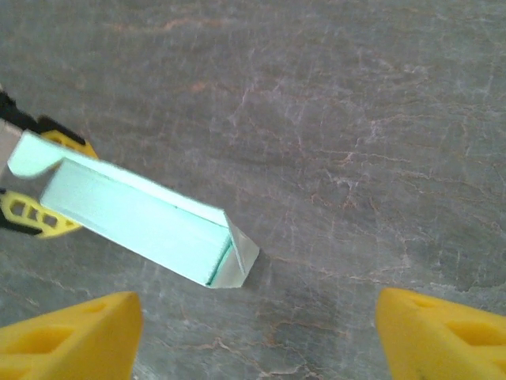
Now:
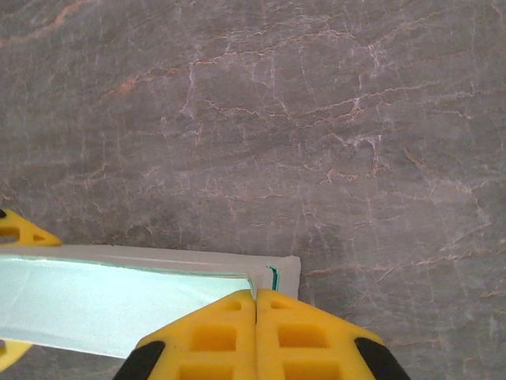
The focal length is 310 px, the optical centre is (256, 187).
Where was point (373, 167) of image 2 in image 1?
[345, 202]
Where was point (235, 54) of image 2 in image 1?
[279, 93]
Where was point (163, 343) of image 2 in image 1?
on the gripper
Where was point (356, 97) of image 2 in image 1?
[351, 152]
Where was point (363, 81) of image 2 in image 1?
[359, 143]
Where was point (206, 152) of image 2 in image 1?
[235, 151]
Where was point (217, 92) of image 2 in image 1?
[257, 114]
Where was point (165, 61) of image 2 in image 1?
[230, 80]
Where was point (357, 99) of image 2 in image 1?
[351, 153]
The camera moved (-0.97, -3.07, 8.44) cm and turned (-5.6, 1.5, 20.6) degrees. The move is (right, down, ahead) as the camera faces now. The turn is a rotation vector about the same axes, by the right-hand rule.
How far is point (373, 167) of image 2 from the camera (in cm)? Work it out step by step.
Same point in image 1: (345, 202)
Lens distortion: small
Without the rotation = (345, 202) rotated by (5.6, -1.5, -20.6) degrees = (331, 142)
Shift in x = 331 - 373 = -42 px
Pixels from centre = 331 - 256 = 75 px
Depth = (focal length * move right - pixels from centre * move ahead) / shift = (310 * (-0.97) - 75 * 8.44) / (-42) = (-300.7 - 633) / (-42) = -933.7 / (-42) = 22.2 cm
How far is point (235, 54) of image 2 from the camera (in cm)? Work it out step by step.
Same point in image 1: (279, 93)
Lens distortion: small
Without the rotation = (279, 93) rotated by (5.6, -1.5, -20.6) degrees = (230, 59)
Shift in x = 230 - 235 = -5 px, too small to triangulate
Depth by eye ~ 25.6 cm
